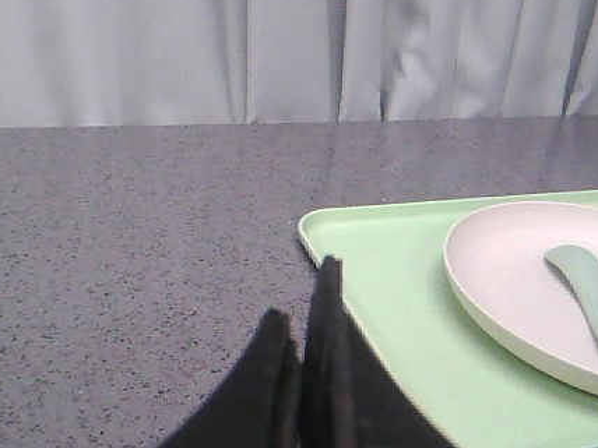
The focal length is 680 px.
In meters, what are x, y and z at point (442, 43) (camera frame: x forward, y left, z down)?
(0.771, -0.163, -0.205)

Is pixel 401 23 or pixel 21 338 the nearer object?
pixel 21 338

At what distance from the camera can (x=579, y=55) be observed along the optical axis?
0.85 meters

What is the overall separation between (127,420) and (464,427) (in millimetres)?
169

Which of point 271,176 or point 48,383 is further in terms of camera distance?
point 271,176

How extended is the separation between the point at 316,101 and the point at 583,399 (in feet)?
1.53

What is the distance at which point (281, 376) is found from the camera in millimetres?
94

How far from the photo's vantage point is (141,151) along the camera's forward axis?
65.1 cm

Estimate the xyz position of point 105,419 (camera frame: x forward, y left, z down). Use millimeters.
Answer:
(345, 95, 96)

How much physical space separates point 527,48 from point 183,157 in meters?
0.44

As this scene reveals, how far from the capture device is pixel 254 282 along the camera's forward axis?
0.46 metres

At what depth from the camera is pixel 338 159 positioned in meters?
0.67

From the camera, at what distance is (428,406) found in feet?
1.19

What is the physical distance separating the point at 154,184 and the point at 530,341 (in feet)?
1.09

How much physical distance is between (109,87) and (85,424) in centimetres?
42.9

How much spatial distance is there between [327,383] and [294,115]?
2.240 feet

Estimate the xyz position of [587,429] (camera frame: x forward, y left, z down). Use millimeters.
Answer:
(359, -150, 107)

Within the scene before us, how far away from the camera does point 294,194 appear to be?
0.59m

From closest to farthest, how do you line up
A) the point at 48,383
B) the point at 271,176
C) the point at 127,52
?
1. the point at 48,383
2. the point at 271,176
3. the point at 127,52

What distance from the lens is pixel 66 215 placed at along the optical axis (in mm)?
528

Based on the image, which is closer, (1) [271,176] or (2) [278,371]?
(2) [278,371]

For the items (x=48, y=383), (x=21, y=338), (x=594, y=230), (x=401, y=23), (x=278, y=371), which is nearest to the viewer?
(x=278, y=371)

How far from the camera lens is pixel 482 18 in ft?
2.55
